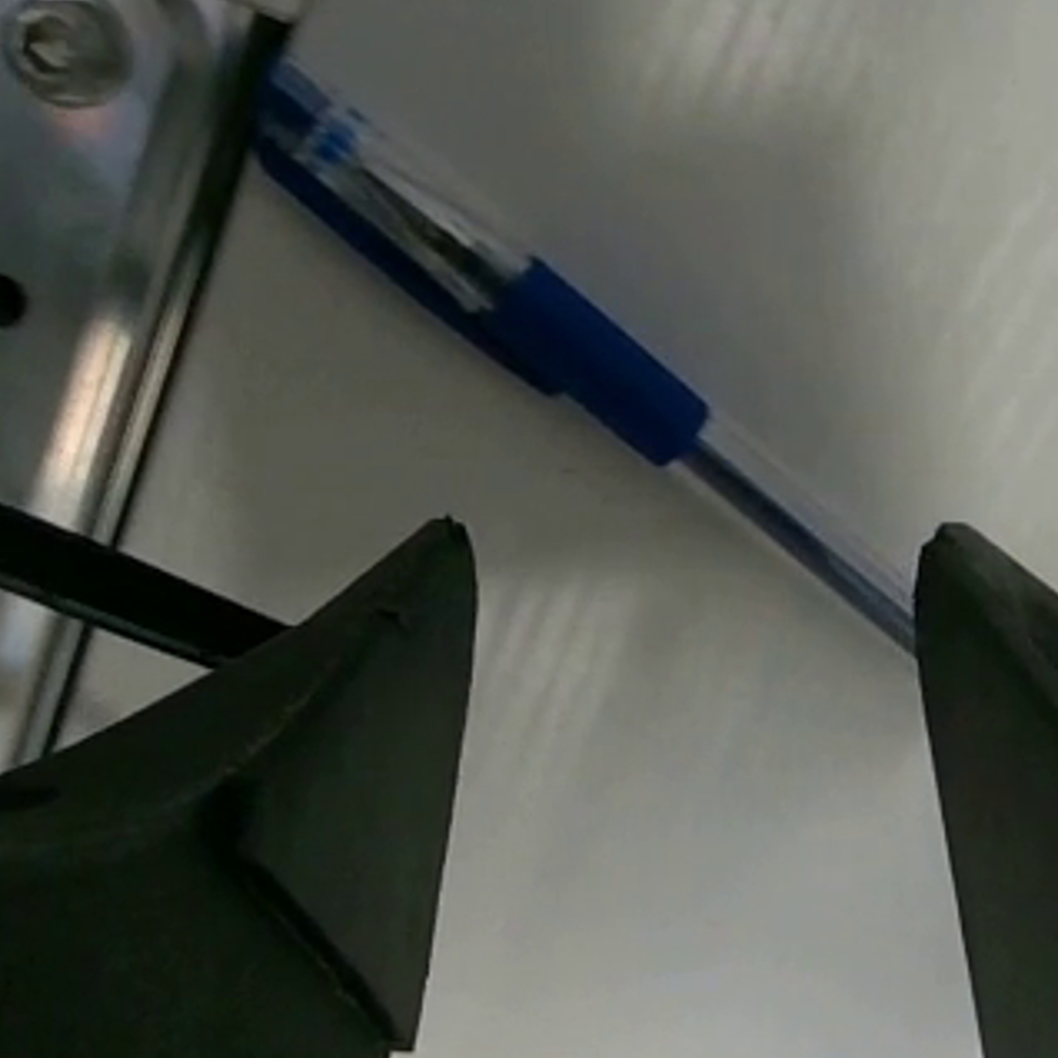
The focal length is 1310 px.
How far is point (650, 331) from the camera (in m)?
0.163
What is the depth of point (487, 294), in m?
0.158
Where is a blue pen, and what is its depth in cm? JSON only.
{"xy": [370, 191], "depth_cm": 15.5}
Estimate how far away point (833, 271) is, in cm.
16.4
